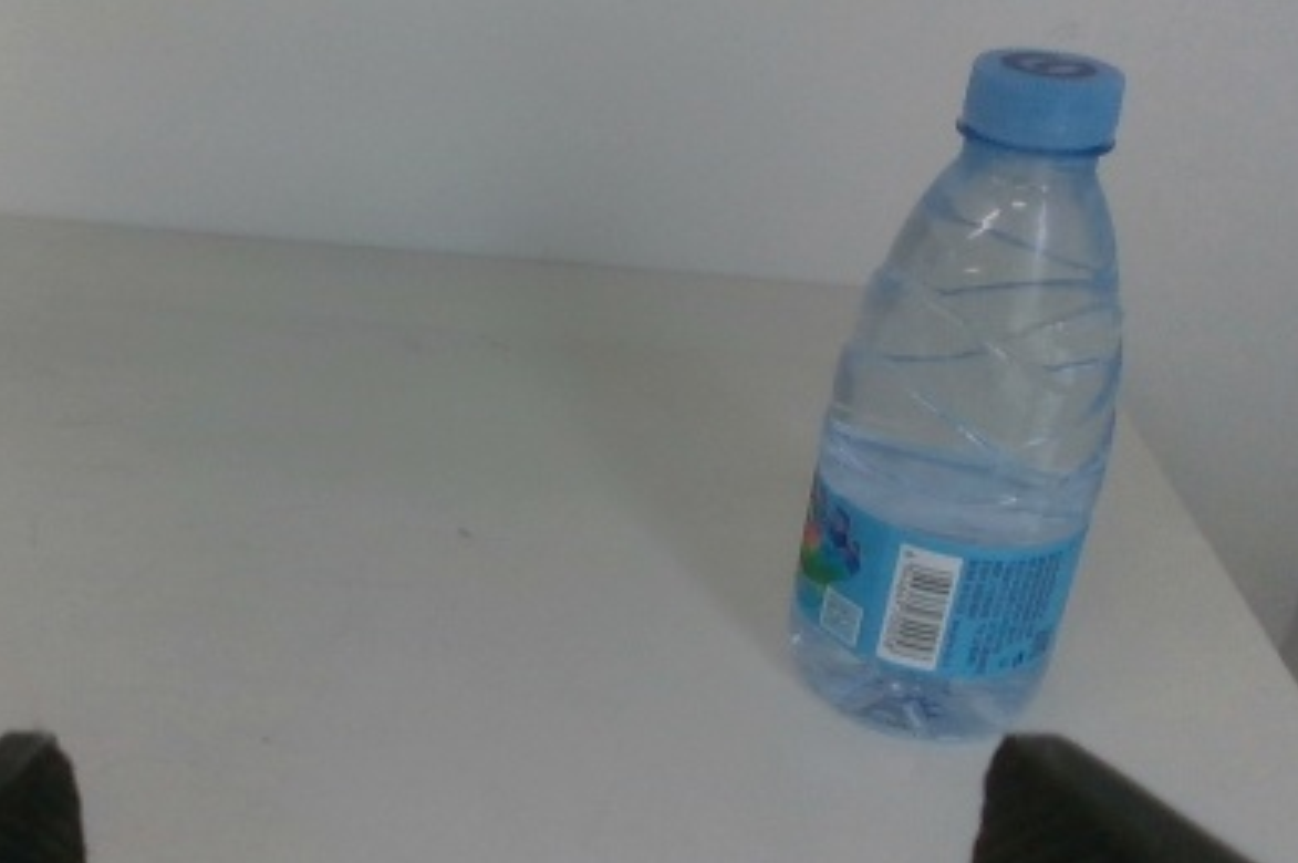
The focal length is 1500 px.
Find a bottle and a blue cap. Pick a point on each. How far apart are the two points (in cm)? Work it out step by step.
Bottle: pixel (977, 376), depth: about 34.3 cm
Blue cap: pixel (1044, 94), depth: about 31.5 cm
Difference in the image plane: about 5.8 cm
Depth difference = 34.3 - 31.5 = 2.8 cm
Total distance = sqrt(difference in the image plane^2 + depth difference^2) = sqrt(5.8^2 + 2.8^2) = 6.4 cm
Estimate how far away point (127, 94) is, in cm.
63.4
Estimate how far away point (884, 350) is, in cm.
35.6
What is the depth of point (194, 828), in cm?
34.4
